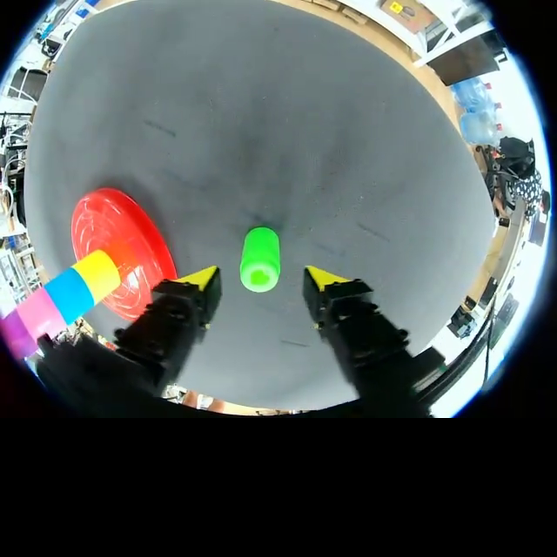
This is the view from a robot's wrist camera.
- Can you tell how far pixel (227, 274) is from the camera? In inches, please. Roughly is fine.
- Roughly 6 inches.
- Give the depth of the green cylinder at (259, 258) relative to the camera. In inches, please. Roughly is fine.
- I'd estimate 4 inches.
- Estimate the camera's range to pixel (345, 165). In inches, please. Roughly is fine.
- Around 5 inches.
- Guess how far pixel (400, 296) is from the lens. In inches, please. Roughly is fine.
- That's 6 inches.
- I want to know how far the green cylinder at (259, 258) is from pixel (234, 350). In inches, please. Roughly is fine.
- ~7 inches
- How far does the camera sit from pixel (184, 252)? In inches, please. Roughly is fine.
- About 6 inches from the camera.
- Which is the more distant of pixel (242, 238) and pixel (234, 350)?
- I think pixel (234, 350).
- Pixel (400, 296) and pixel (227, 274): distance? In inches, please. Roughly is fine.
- Roughly 8 inches in a straight line.
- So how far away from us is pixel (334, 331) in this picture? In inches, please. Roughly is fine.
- Around 2 inches.
